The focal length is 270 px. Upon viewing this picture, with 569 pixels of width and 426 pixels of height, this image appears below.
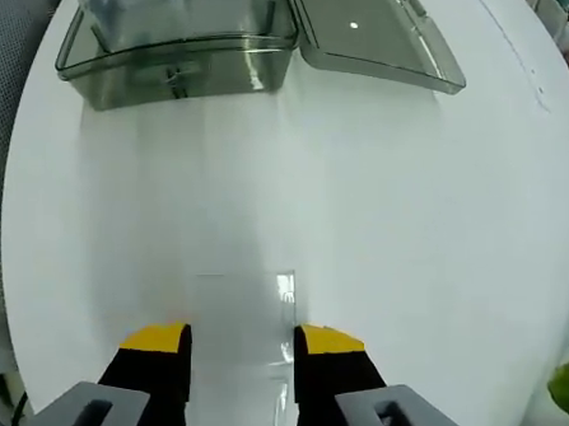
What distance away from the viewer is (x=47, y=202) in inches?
4.34

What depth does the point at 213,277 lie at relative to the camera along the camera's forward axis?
122mm

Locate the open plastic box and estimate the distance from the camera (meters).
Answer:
(178, 66), 0.100 meters

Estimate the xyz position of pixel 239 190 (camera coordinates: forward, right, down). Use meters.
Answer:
(0.131, -0.022, -0.011)

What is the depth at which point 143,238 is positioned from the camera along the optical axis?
119mm

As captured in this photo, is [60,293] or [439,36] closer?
[60,293]

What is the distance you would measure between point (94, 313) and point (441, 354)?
8.18 inches

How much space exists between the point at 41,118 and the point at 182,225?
129 mm

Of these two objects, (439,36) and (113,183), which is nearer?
(113,183)

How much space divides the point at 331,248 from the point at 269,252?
32 millimetres

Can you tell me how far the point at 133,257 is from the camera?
0.116m

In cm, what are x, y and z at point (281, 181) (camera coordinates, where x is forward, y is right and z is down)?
(13.5, -0.1, -1.6)

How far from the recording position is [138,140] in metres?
0.126

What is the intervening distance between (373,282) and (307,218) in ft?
0.165

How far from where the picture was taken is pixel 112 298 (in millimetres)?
111

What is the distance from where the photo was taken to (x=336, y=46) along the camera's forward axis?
126mm

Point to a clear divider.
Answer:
(238,300)

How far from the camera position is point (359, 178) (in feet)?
0.468
